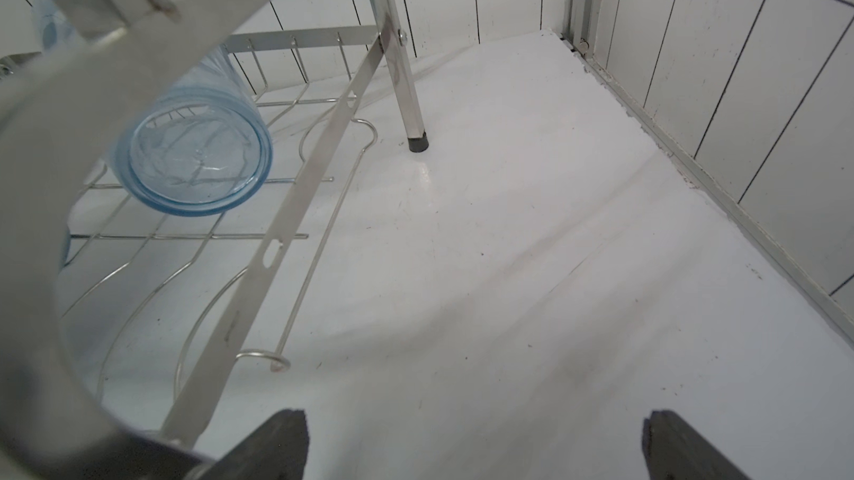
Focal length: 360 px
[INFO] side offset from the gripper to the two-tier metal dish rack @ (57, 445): Left 0.072 m
